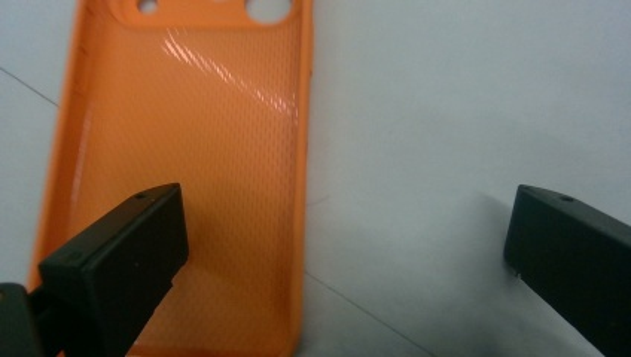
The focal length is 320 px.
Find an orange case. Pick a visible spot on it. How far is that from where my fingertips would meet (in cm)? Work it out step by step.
Where the fingertips would meet: at (340, 203), depth ≈ 11.2 cm
Orange case: at (185, 103), depth ≈ 10.8 cm
Forward = object depth − fingertip depth = 10.8 − 11.2 = -0.4 cm
Right of the fingertips ≈ -5.2 cm
Down from the fingertips ≈ -3.4 cm
Distance = √(forward² + right² + down²) = √((-0.4)² + (-5.2)² + (-3.4)²) = 6.2 cm
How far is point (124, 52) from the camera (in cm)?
11.2
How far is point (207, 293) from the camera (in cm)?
9.5
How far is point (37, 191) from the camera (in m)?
0.104
